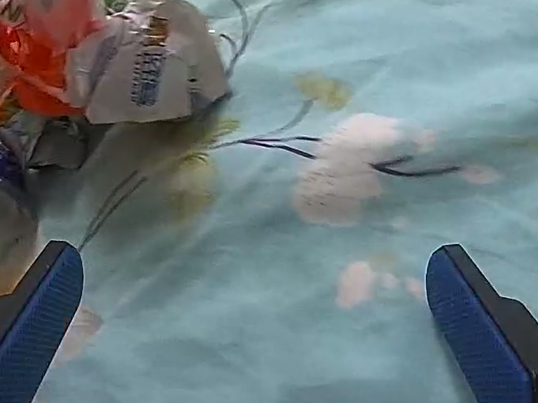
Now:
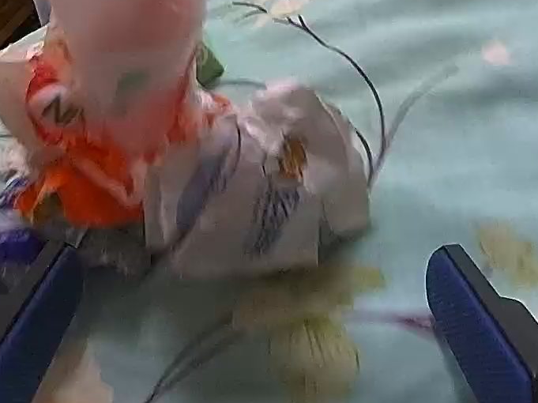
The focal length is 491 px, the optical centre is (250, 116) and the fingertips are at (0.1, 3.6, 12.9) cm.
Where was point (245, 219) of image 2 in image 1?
[129, 73]
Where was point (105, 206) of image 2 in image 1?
[49, 104]
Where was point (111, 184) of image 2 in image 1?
[53, 89]
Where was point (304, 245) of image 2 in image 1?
[179, 101]
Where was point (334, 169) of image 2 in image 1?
[189, 40]
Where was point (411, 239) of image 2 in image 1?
[257, 94]
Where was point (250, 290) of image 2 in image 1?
[151, 152]
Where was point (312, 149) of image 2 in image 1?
[172, 27]
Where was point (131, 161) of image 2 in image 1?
[60, 53]
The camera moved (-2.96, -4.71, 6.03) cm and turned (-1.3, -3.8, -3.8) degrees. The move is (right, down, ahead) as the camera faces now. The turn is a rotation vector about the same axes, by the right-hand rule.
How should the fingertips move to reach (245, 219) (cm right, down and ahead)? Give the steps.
In image 1: (129, 73)
Lens distortion: small
With the camera's turn undone = (129, 73) rotated by (1.3, 3.8, 3.8) degrees = (166, 56)
Parallax in y = 56 − 219 = -163 px
Pixels from centre = 56 − 116 = -60 px
Depth = (focal length × move down − pixels from centre × move ahead) / parallax = (491 × (-4.71) − (-60) × 6.03) / (-163) = (-2312.61 − (-361.8)) / (-163) = -1950.81 / (-163) = 12.0 cm
Right of the camera = (x − centre x) × depth / focal length = (245 − 250) × 12.0 / 491 = -0.1 cm
Down from the camera = (y − centre y) × depth / focal length = (219 − 116) × 12.0 / 491 = 2.5 cm
Offset = (right, down, depth) − fingertips = (-0.1, 2.5, 12.0) − (0.1, 3.6, 12.9) = (-0.2, -1.1, -0.9) cm
Between the fingers? maybe
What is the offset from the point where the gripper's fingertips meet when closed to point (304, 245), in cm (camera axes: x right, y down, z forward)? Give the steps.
In image 1: (179, 101)
Lens distortion: small
With the camera's turn undone = (179, 101) rotated by (1.3, 3.8, 3.8) degrees = (213, 86)
Parallax in y = 86 − 245 = -159 px
Pixels from centre = 86 − 116 = -30 px
Depth = (focal length × move down − pixels from centre × move ahead) / parallax = (491 × (-4.71) − (-30) × 6.03) / (-159) = (-2312.61 − (-180.9)) / (-159) = -2131.71 / (-159) = 13.4 cm
Right of the camera = (x − centre x) × depth / focal length = (304 − 250) × 13.4 / 491 = 1.5 cm
Down from the camera = (y − centre y) × depth / focal length = (245 − 116) × 13.4 / 491 = 3.5 cm
Offset = (right, down, depth) − fingertips = (1.5, 3.5, 13.4) − (0.1, 3.6, 12.9) = (1.4, -0.1, 0.5) cm
Between the fingers? yes
